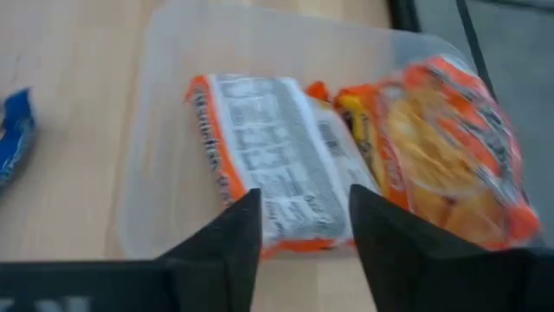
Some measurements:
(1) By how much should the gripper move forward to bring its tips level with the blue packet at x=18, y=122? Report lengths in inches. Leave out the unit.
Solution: 2.9
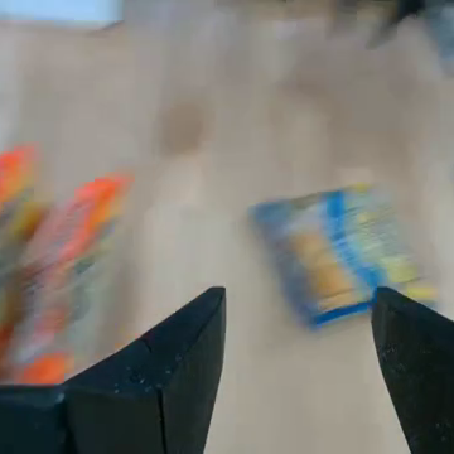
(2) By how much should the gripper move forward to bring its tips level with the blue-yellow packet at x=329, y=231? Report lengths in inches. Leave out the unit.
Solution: 10.9
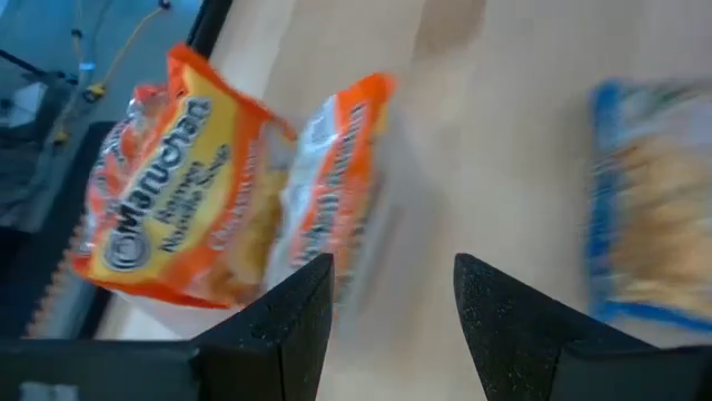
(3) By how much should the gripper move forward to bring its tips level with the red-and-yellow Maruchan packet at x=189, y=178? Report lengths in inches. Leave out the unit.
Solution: 3.5
